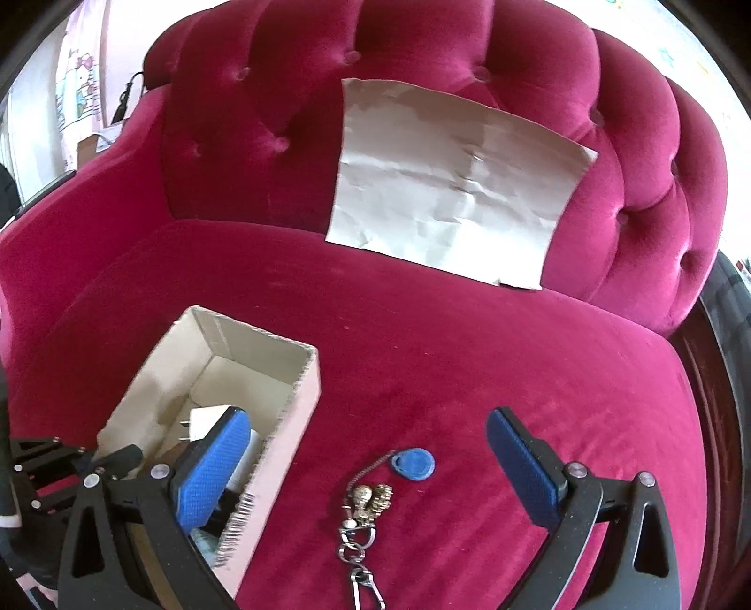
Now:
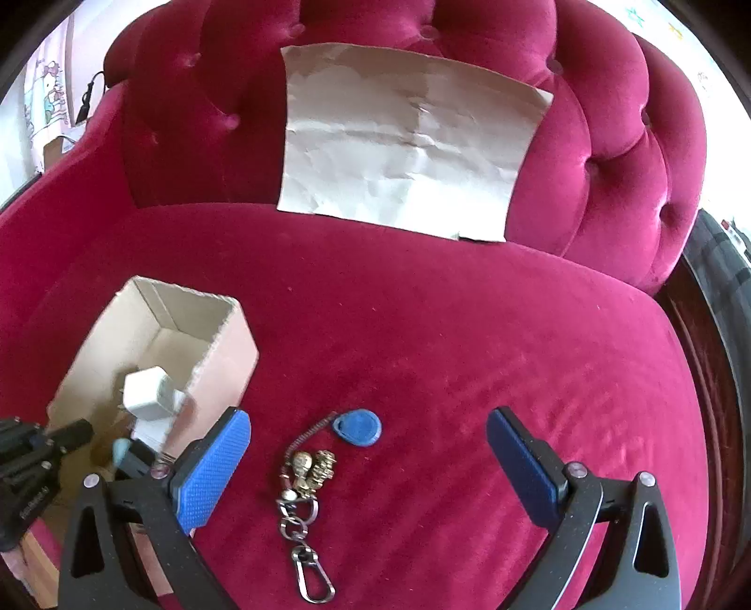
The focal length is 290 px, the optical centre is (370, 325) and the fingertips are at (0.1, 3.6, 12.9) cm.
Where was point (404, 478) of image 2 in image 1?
[451, 508]
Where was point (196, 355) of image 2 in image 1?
[262, 392]
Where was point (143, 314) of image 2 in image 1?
[198, 341]
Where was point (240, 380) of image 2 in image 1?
[305, 416]
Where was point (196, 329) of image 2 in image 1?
[262, 365]
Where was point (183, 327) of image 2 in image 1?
[241, 359]
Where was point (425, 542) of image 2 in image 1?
[465, 563]
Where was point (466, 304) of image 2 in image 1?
[507, 351]
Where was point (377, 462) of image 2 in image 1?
[428, 494]
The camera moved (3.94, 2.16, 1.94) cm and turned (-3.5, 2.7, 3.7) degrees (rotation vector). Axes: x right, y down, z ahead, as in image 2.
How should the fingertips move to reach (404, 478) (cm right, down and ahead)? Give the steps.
In image 1: (451, 508)
Lens distortion: too large to triangulate
Depth by eye ≈ 17.8 cm
Right of the camera ≈ 2.3 cm
Down from the camera ≈ 10.4 cm
Offset = (right, down, depth) - fingertips = (2.3, 10.4, 17.8) - (0.1, 3.6, 12.9) = (2.2, 6.8, 4.9) cm
Would the fingertips close on that exact spot? no
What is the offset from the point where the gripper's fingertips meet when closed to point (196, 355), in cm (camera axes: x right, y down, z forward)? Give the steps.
In image 1: (262, 392)
Lens distortion: too large to triangulate
Depth by eye ≈ 21.5 cm
Right of the camera ≈ -14.9 cm
Down from the camera ≈ 2.5 cm
Offset = (right, down, depth) - fingertips = (-14.9, 2.5, 21.5) - (0.1, 3.6, 12.9) = (-15.0, -1.1, 8.6) cm
Would the fingertips close on that exact spot? no
